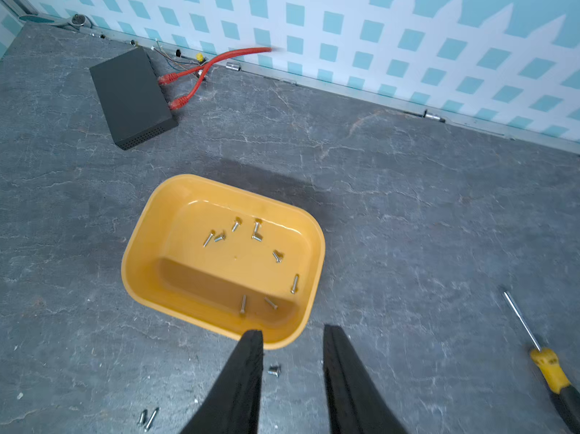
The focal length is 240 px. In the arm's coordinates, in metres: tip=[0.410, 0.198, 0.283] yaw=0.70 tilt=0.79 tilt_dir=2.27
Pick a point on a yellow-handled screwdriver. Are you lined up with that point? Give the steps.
Yellow-handled screwdriver: pixel (575, 410)
Where the gripper would land if lowered vertically: (293, 311)
Offset right in the picture ≈ 0.345 m
Offset up in the picture ≈ -0.101 m
Picture right, in the arm's axes = (cos(yaw), sin(yaw)) = (cos(0.70), sin(0.70)) = (0.765, 0.644)
Picture up, in the arm's axes = (-sin(yaw), cos(yaw)) = (-0.644, 0.765)
Move = offset right * picture right + offset up * picture up = 0.345 * (0.765, 0.644) + (-0.101) * (-0.644, 0.765) = (0.329, 0.145) m
New position = tip + move = (0.410, 0.198) + (0.329, 0.145) = (0.739, 0.343) m
Length of the move = sqrt(0.329^2 + 0.145^2) = 0.360 m
Lined up (within 0.02 m)? 0.360 >= 0.02, so no
